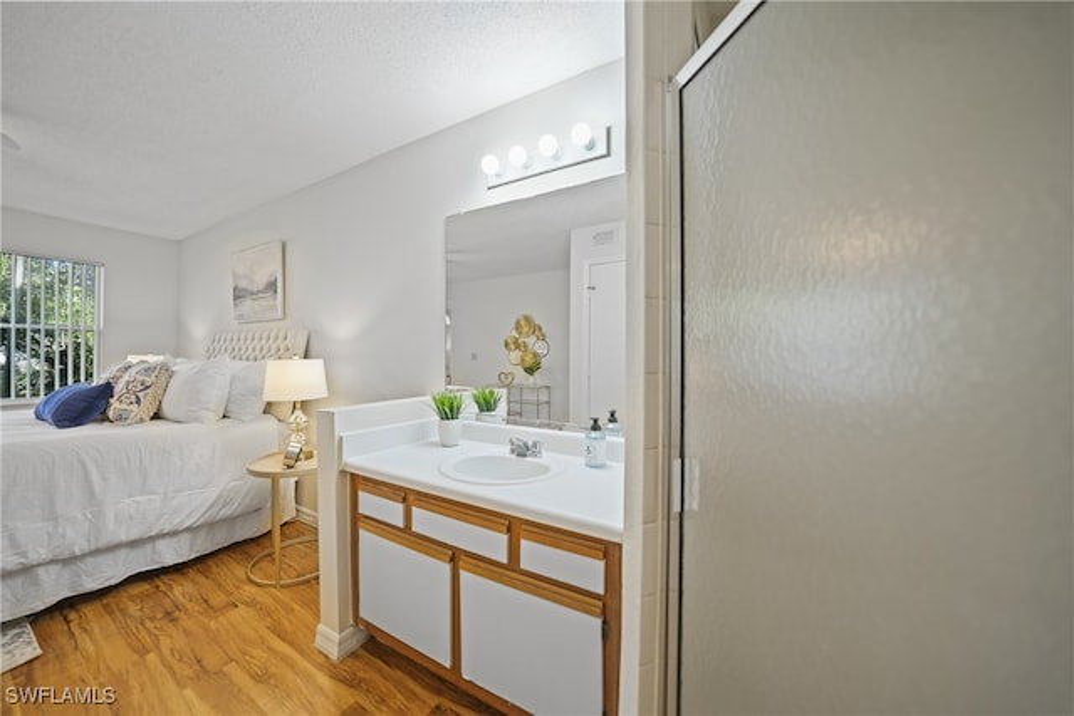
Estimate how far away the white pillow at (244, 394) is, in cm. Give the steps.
Opposite edges: (244, 361), (244, 421)
Real size ≈ 38.8 cm
Size in the image = 421 - 361 = 60 px
Focal length ≈ 420 px
Distance = focal length · real size / size in the image = 420 · 38.8 / 60 = 271.6 cm
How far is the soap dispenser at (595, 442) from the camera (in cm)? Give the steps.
Opposite edges: (596, 417), (595, 468)
Real size ≈ 19.0 cm
Size in the image = √((596 - 595)² + (468 - 417)²) = 51 px
Distance = focal length · real size / size in the image = 420 · 19.0 / 51 = 156.5 cm
